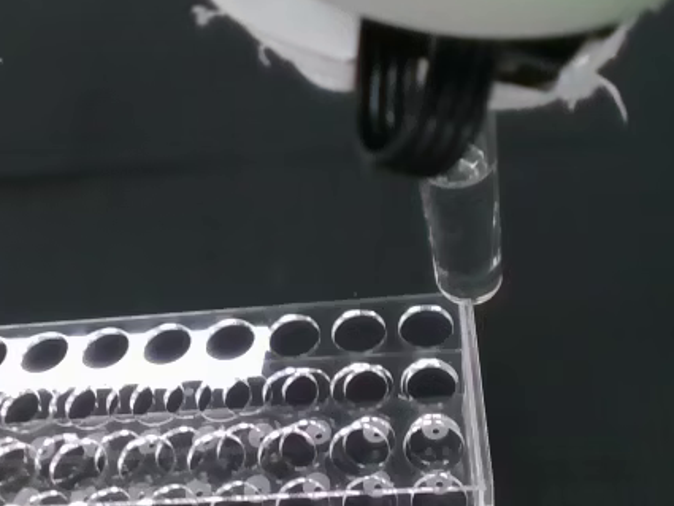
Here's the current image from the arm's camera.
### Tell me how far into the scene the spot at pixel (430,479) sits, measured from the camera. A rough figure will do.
About 34 cm

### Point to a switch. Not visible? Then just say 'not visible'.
not visible

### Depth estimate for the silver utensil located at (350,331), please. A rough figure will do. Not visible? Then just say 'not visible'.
not visible

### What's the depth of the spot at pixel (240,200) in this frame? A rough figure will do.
About 50 cm

